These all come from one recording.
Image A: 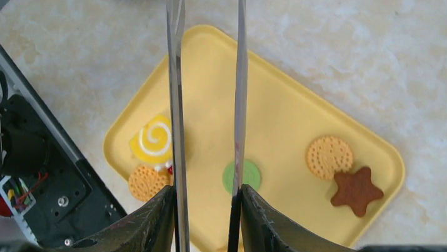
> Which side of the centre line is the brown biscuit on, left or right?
Right.
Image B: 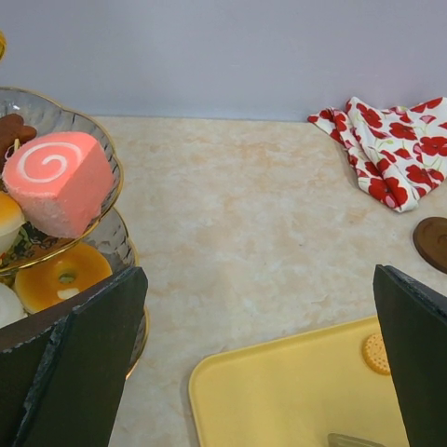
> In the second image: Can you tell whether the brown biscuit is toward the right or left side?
Left.
